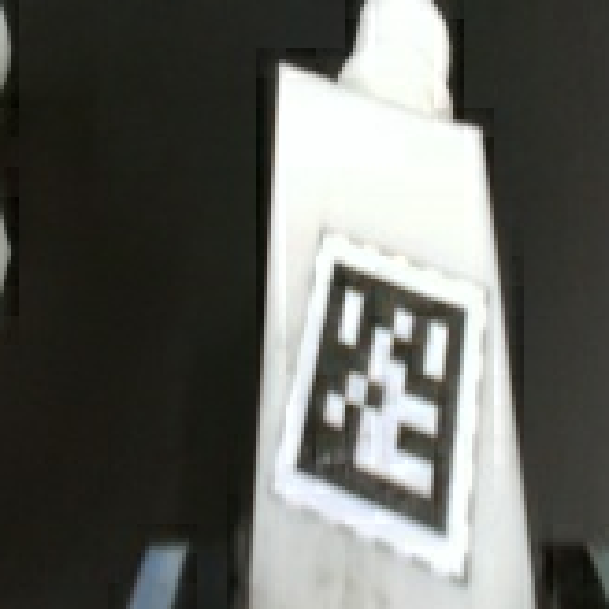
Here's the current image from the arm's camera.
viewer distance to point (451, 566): 71 mm.
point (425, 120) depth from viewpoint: 82 mm.
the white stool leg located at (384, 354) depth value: 78 mm.
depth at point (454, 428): 72 mm.
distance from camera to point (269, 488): 78 mm.
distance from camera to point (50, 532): 118 mm.
